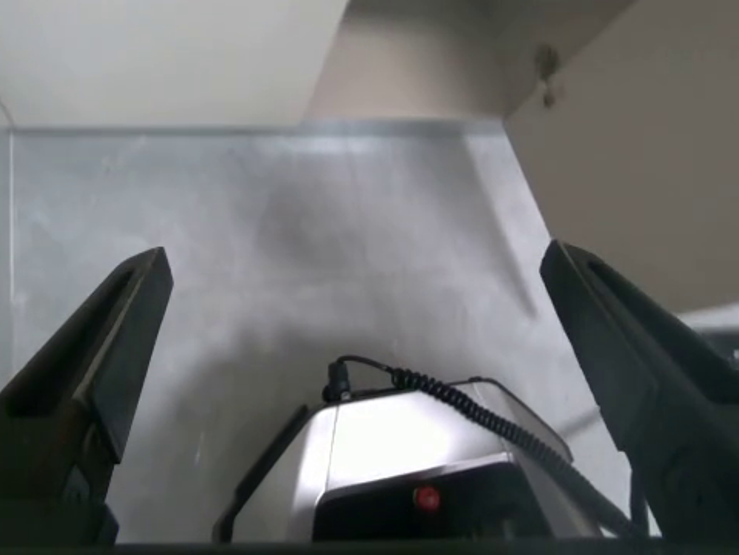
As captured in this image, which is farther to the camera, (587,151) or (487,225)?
(487,225)

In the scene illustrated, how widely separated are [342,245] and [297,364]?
0.718 feet

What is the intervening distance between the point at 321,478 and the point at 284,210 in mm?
469

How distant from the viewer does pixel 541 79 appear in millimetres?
780

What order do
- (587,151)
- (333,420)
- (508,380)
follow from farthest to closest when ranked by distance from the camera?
(508,380) > (587,151) > (333,420)

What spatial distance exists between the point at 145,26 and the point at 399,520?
1.932ft

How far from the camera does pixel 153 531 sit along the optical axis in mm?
661

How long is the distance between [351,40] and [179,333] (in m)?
0.525

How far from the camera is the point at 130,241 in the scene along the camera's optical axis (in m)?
0.740

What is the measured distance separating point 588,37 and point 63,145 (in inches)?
30.32

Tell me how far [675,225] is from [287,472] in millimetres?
548

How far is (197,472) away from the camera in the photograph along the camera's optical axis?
704 mm

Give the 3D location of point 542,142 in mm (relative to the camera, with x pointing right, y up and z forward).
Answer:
(263, 207, 799)

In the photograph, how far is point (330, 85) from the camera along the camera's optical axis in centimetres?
76.1

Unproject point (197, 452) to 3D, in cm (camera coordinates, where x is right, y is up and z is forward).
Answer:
(-25.2, -25.6, 71.1)

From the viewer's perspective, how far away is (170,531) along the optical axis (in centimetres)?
67.0

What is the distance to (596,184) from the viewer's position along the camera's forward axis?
732 millimetres

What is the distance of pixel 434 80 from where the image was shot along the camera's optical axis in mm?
832

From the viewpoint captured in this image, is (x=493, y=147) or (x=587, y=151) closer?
(x=587, y=151)

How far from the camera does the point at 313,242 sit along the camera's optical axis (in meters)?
0.853

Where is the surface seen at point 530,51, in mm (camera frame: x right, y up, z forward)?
(246, 348, 800)

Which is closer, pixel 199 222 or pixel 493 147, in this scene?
pixel 199 222

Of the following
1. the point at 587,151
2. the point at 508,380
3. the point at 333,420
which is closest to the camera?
the point at 333,420
